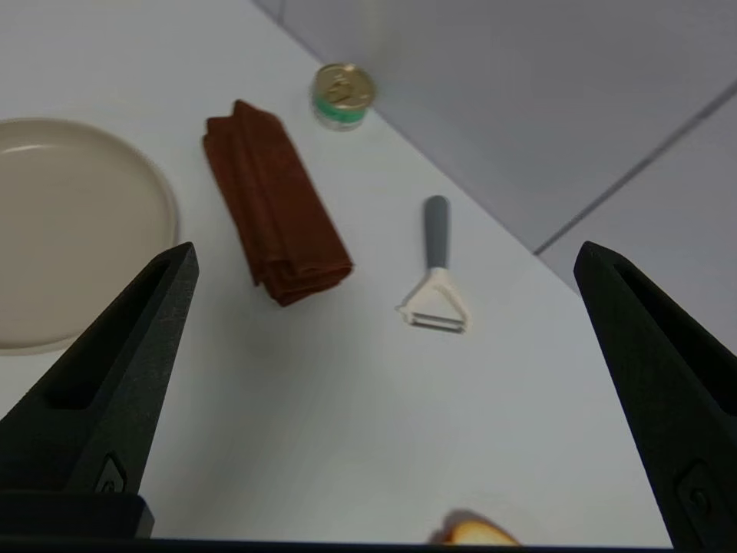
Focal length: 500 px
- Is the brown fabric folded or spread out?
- Folded up
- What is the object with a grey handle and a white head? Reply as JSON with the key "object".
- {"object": "peeler"}
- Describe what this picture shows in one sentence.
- A view between two black gripper fingers of a white surface holding a beige plate, a folded brown cloth, a small can, a peeler with a grey handle, and a partly visible yellowish item at the bottom edge.
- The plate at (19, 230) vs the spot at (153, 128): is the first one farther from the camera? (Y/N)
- N.
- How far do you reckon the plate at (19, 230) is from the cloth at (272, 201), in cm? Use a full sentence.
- The straight-line distance between the plate at (19, 230) and the cloth at (272, 201) is 20.6 cm.
